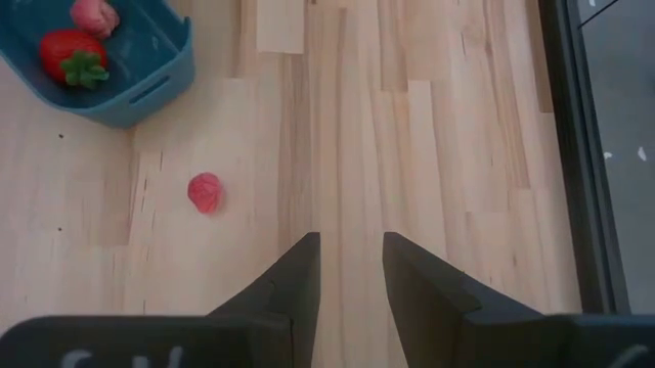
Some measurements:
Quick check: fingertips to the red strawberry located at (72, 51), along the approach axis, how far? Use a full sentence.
Only counting the approach direction, the red strawberry located at (72, 51) is forward of the fingertip plane by 15.3 cm.
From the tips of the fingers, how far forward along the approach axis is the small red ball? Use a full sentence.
The small red ball lies ahead of the gripper tips, along the gripper axis, by 12.9 cm.
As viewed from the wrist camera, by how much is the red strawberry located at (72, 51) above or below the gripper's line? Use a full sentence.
In the gripper's frame, the red strawberry located at (72, 51)'s up/down displacement from the approach line is 6.4 cm up.
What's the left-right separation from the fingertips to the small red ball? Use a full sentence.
The arm's lateral step to align the jaws with the small red ball is 10.0 cm to the left.
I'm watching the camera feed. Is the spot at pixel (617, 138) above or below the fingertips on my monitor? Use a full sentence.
The spot at pixel (617, 138) appears above the fingertips in the image.
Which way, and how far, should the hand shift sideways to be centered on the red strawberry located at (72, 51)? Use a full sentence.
The left/right gap between the gripper fingers and the red strawberry located at (72, 51) measures 18.8 cm to the left.
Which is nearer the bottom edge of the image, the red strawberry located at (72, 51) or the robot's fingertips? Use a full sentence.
The robot's fingertips are nearer the bottom of the image than the red strawberry located at (72, 51).
